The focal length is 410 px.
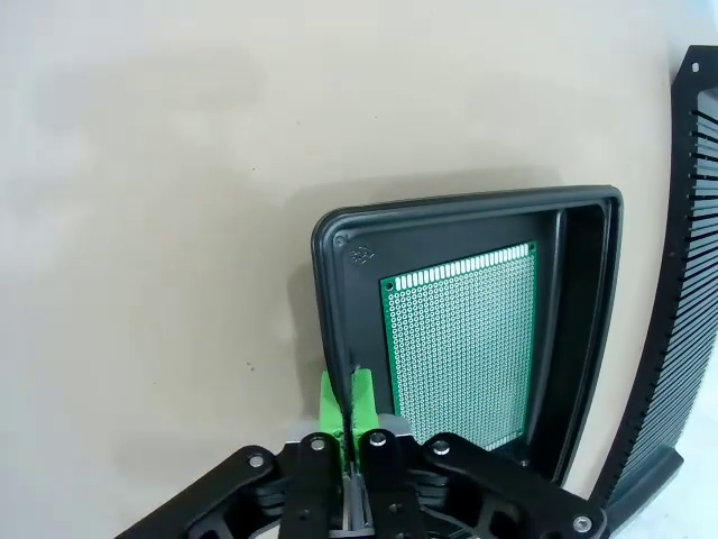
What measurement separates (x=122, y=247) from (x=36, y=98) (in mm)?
56

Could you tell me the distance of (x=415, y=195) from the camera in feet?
0.476

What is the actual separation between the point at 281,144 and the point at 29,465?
15.8 centimetres

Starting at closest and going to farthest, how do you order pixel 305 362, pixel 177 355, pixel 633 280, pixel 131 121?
pixel 131 121
pixel 177 355
pixel 305 362
pixel 633 280

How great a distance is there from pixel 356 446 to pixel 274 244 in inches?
2.66

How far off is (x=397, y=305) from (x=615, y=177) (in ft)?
0.512

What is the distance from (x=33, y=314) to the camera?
0.101 meters

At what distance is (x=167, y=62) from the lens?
10.0 centimetres

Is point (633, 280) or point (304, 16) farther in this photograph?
point (633, 280)

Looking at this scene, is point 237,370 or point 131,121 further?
point 237,370

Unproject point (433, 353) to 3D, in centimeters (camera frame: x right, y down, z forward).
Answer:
(3.1, 3.2, 15.8)

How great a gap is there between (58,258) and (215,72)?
75mm

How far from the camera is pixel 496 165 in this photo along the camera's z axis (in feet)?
0.515

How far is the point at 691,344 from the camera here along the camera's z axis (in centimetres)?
28.0

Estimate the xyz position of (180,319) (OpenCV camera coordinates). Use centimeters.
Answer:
(-5.7, 1.5, 12.3)

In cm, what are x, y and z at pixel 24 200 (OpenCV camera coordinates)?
(-10.1, -2.2, 9.2)

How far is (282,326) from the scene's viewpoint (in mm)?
138

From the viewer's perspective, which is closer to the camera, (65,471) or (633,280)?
(65,471)

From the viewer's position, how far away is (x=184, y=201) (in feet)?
0.374

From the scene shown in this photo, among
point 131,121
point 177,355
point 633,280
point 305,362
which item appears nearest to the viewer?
point 131,121

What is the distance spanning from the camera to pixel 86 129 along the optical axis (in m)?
0.095

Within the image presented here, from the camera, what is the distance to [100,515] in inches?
5.00

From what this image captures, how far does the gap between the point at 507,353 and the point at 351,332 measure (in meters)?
0.079
